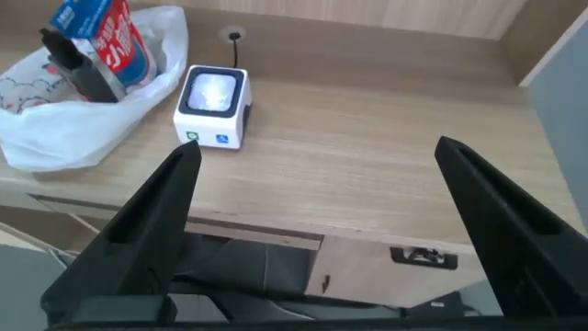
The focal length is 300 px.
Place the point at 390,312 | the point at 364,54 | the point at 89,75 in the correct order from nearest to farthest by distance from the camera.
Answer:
the point at 89,75
the point at 364,54
the point at 390,312

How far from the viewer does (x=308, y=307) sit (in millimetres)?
1041

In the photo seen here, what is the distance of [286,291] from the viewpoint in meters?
1.018

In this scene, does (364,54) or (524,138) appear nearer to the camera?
(524,138)

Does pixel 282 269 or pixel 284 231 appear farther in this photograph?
pixel 282 269

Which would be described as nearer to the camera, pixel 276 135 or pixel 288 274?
pixel 276 135

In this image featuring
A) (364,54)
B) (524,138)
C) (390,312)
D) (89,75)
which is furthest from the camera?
(390,312)

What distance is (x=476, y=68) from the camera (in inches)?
24.10

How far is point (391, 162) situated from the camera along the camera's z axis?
0.476m

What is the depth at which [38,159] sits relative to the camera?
40.4 centimetres

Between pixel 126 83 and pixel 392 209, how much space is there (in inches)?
17.94

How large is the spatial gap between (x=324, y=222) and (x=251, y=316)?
753 millimetres

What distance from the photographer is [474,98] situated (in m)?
0.564

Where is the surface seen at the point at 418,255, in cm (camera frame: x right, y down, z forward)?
(19.1, 14.1, 46.3)

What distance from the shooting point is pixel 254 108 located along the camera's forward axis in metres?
0.522

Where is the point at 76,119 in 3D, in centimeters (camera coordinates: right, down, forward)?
(-29.1, -6.0, 39.4)

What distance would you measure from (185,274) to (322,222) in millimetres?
810

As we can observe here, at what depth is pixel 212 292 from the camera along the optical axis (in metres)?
1.021

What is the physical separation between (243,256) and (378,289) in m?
0.517

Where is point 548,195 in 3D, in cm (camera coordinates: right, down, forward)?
(39.0, 4.9, 46.0)

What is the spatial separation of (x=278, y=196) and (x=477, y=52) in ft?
1.784

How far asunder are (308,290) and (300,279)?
194mm

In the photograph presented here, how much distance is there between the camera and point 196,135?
1.479ft
